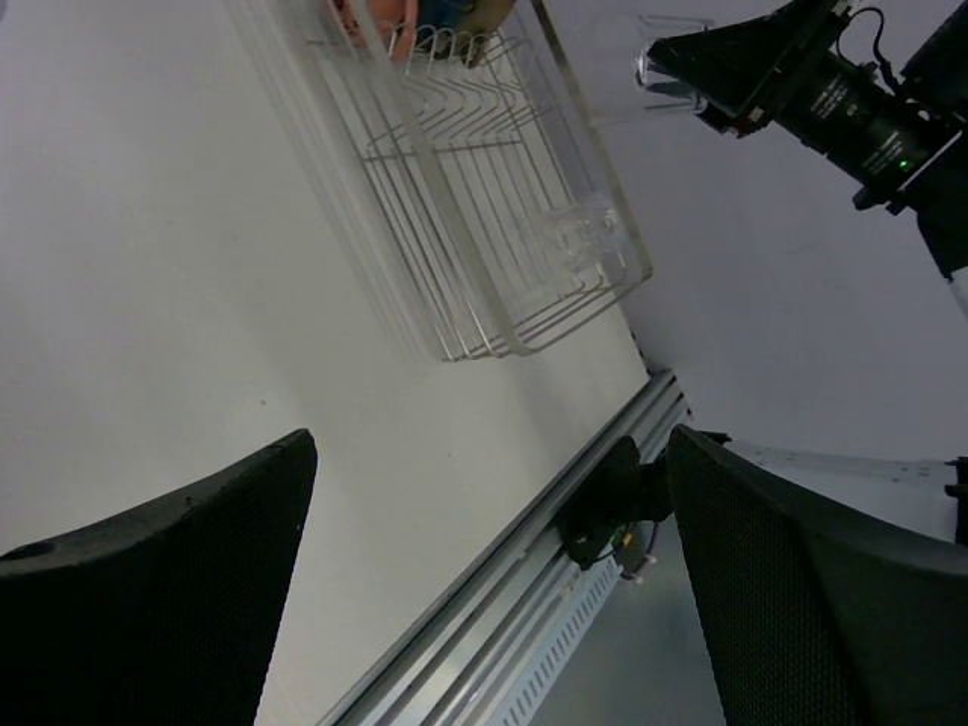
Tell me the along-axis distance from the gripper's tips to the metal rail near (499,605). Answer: 93 millimeters
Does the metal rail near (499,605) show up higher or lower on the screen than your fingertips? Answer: lower
